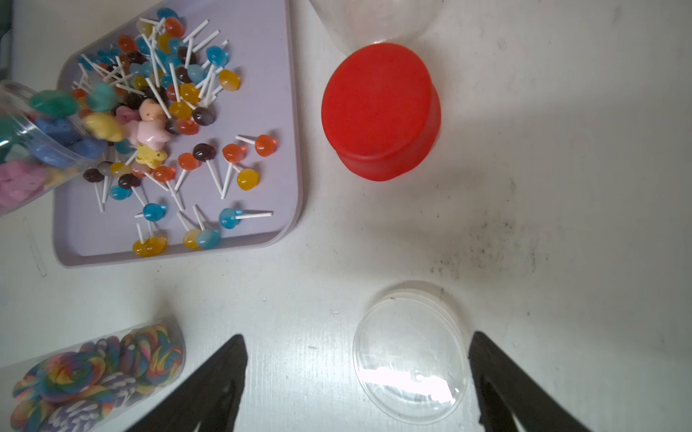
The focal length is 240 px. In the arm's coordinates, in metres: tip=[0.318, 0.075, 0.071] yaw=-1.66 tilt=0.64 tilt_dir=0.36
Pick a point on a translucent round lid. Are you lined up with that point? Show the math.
Translucent round lid: pixel (409, 347)
Going straight down, the gripper lands at: (382, 308)
Gap right in the image: about 0.016 m
Gap up in the image: about -0.020 m
Image right, in the arm's axes = (cos(yaw), sin(yaw)) = (cos(-1.66), sin(-1.66)) = (-0.089, -0.996)
Image up, in the arm's axes = (-sin(yaw), cos(yaw)) = (0.996, -0.089)
Move = gap right * image right + gap up * image up = 0.016 * (-0.089, -0.996) + (-0.020) * (0.996, -0.089) = (-0.021, -0.014) m
Goal = tip + move = (0.318, 0.075) + (-0.021, -0.014) = (0.297, 0.061) m
Length of the move = sqrt((-0.021)^2 + (-0.014)^2) = 0.025 m
Lined up (within 0.02 m)? 0.025 >= 0.02, so no
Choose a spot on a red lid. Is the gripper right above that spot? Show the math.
Red lid: pixel (380, 102)
Going straight down, the gripper lands at: (382, 308)
Gap right in the image: about 0.006 m
Gap up in the image: about 0.109 m
Image right, in the arm's axes = (cos(yaw), sin(yaw)) = (cos(-1.66), sin(-1.66)) = (-0.089, -0.996)
Image up, in the arm's axes = (-sin(yaw), cos(yaw)) = (0.996, -0.089)
Move = gap right * image right + gap up * image up = 0.006 * (-0.089, -0.996) + 0.109 * (0.996, -0.089) = (0.108, -0.016) m
Goal = tip + move = (0.318, 0.075) + (0.108, -0.016) = (0.426, 0.059) m
Length of the move = sqrt(0.108^2 + (-0.016)^2) = 0.109 m
Lined up (within 0.02 m)? 0.109 >= 0.02, so no
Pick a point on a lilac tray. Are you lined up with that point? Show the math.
Lilac tray: pixel (94, 237)
Going straight down, the gripper lands at: (382, 308)
Gap right in the image: about -0.291 m
Gap up in the image: about 0.041 m
Image right, in the arm's axes = (cos(yaw), sin(yaw)) = (cos(-1.66), sin(-1.66)) = (-0.089, -0.996)
Image up, in the arm's axes = (-sin(yaw), cos(yaw)) = (0.996, -0.089)
Move = gap right * image right + gap up * image up = -0.291 * (-0.089, -0.996) + 0.041 * (0.996, -0.089) = (0.067, 0.286) m
Goal = tip + move = (0.318, 0.075) + (0.067, 0.286) = (0.385, 0.361) m
Length of the move = sqrt(0.067^2 + 0.286^2) = 0.294 m
Lined up (within 0.02 m)? 0.294 >= 0.02, so no
